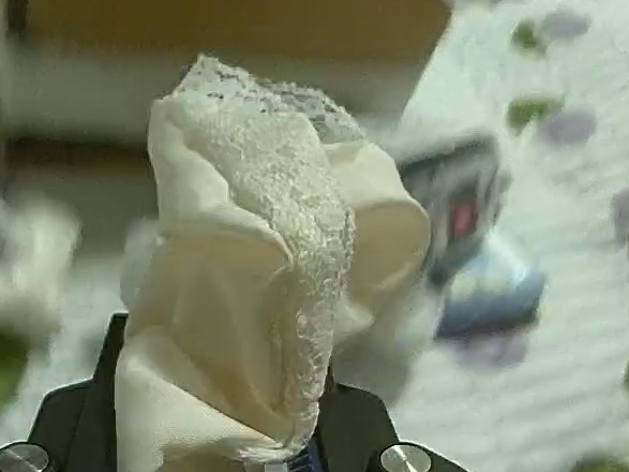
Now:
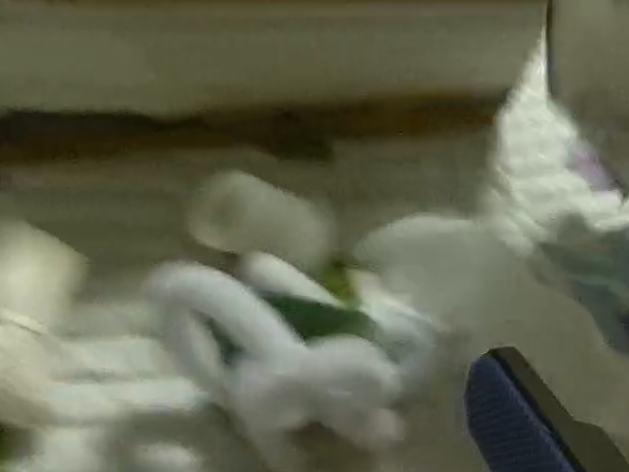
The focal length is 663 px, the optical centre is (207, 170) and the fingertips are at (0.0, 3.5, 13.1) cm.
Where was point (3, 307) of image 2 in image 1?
[28, 259]
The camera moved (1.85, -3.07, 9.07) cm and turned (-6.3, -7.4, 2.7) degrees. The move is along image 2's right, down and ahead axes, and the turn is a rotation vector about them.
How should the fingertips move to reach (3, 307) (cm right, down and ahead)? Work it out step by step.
In image 1: (28, 259)
Lens distortion: small
Without the rotation = (28, 259) rotated by (6.3, 7.4, -2.7) degrees = (121, 190)
Shift in x = 121 - 3 = 118 px
Pixels from centre = 121 - 207 = -86 px
Depth = (focal length * move right - pixels from centre * move ahead) / shift = (663 * 1.85 - (-86) * 9.07) / 118 = (1226.55 - (-780.02)) / 118 = 2006.57 / 118 = 17.0 cm
Right of the camera ~ -5.5 cm
Down from the camera ~ 3.7 cm
From the fingertips = (right, down, depth) - fingertips = (-5.5, 3.7, 17.0) - (0.0, 3.5, 13.1) = (-5.5, 0.2, 3.9) cm
Is that point where the fingertips would close? no
